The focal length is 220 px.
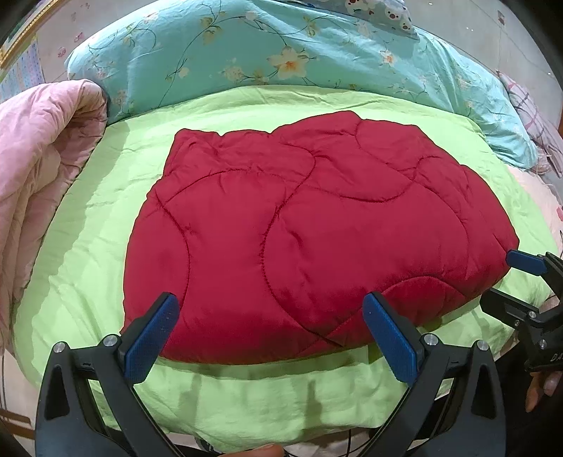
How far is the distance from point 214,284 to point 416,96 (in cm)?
79.4

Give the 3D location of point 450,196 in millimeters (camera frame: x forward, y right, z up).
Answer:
(183, 183, 35)

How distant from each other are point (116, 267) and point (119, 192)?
0.172 meters

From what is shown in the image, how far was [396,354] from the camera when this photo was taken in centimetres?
6.6

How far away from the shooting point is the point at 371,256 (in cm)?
14.6

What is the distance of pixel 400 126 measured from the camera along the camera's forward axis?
0.926 ft

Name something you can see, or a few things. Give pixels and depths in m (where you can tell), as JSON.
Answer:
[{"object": "pink quilt", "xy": [41, 168]}, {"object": "folded red jacket", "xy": [316, 225], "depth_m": 0.162}, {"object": "green sheet", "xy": [104, 210], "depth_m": 0.299}]

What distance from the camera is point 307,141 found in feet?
0.845

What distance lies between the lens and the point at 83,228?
27.5 centimetres

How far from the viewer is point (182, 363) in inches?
6.48

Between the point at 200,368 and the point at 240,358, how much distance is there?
60mm

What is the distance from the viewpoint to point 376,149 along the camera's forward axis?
22.9 cm

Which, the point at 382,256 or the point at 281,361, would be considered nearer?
the point at 382,256

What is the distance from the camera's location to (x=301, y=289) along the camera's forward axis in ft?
0.466

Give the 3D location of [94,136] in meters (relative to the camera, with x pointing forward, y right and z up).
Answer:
(0.409, -0.529, 0.267)

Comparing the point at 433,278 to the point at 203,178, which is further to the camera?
the point at 203,178

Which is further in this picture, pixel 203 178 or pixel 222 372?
pixel 203 178

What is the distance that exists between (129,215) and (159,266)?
0.677ft
